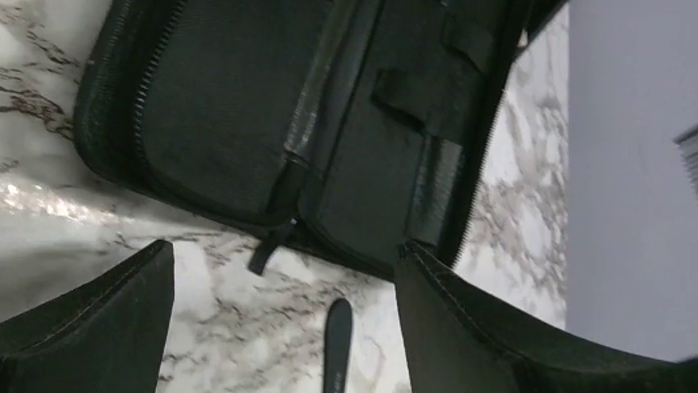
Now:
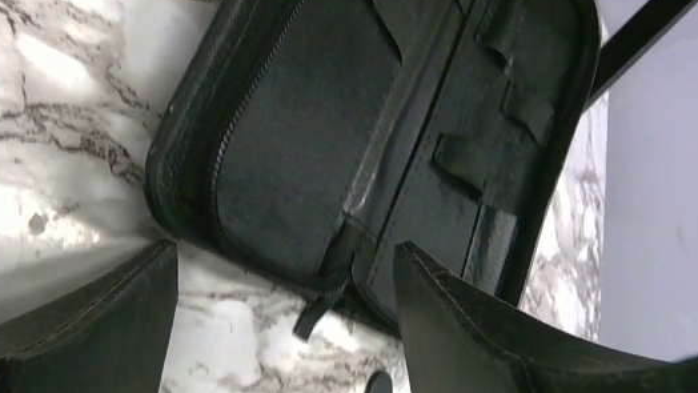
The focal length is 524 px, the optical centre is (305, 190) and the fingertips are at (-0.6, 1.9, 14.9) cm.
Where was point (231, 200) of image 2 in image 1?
[165, 146]
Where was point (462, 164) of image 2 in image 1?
[404, 97]
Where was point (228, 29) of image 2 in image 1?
out of view
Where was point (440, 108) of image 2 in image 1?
[377, 44]
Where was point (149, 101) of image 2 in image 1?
[78, 58]
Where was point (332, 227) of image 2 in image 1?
[275, 166]
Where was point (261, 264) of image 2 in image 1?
[205, 206]
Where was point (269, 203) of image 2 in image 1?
[206, 147]
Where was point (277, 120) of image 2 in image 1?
[204, 66]
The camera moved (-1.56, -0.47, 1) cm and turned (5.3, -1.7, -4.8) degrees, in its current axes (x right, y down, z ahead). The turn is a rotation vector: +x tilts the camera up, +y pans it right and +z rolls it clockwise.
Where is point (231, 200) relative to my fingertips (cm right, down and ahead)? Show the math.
Same point in image 1: (165, 146)
Lens distortion: small
With the camera's turn undone = (165, 146) rotated by (-5.3, 1.7, 4.8) degrees = (184, 184)
Disparity in x = 184 − 231 = -47 px
Pixels from centre = 184 − 305 = -121 px
Depth = (focal length × move right − pixels from centre × move ahead) / disparity = (524 × (-1.56) − (-121) × 1) / (-47) = (-817.44 − (-121)) / (-47) = -696.44 / (-47) = 14.8 cm
Right of the camera = (x − centre x) × depth / focal length = (231 − 305) × 14.8 / 524 = -2.1 cm
Down from the camera = (y − centre y) × depth / focal length = (200 − 190) × 14.8 / 524 = 0.3 cm
From the fingertips = (right, down, depth) − fingertips = (-2.1, 0.3, 14.8) − (-0.6, 1.9, 14.9) = (-1.5, -1.6, -0.1) cm
Between the fingers? maybe
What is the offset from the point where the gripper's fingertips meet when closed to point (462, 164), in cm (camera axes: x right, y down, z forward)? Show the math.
Same point in image 1: (404, 97)
Lens distortion: small
With the camera's turn undone = (404, 97) rotated by (-5.3, 1.7, 4.8) degrees = (424, 155)
Disparity in x = 424 − 462 = -38 px
Pixels from centre = 424 − 305 = 119 px
Depth = (focal length × move right − pixels from centre × move ahead) / disparity = (524 × (-1.56) − 119 × 1) / (-38) = (-817.44 − 119) / (-38) = -936.44 / (-38) = 24.6 cm
Right of the camera = (x − centre x) × depth / focal length = (462 − 305) × 24.6 / 524 = 7.4 cm
Down from the camera = (y − centre y) × depth / focal length = (164 − 190) × 24.6 / 524 = -1.2 cm
From the fingertips = (right, down, depth) − fingertips = (7.4, -1.2, 24.6) − (-0.6, 1.9, 14.9) = (8.0, -3.1, 9.7) cm
Between the fingers? no
